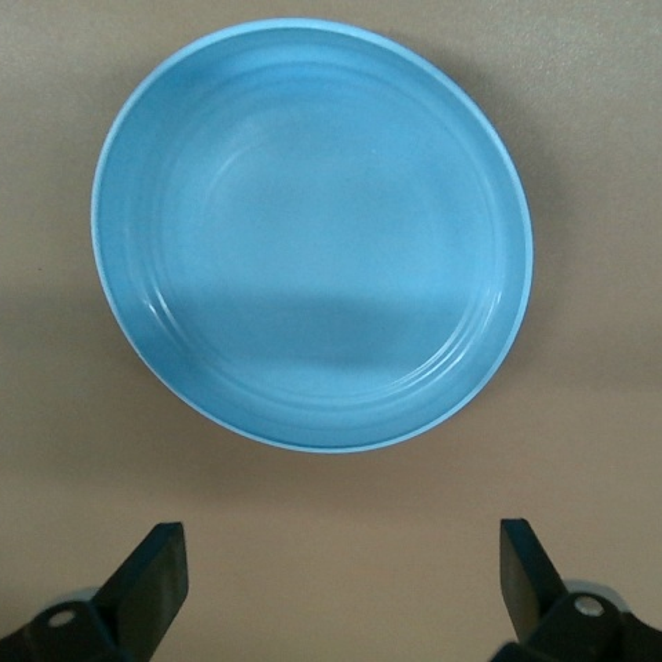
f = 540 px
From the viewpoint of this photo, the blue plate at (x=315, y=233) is 25 cm away.
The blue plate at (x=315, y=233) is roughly 19 cm across.
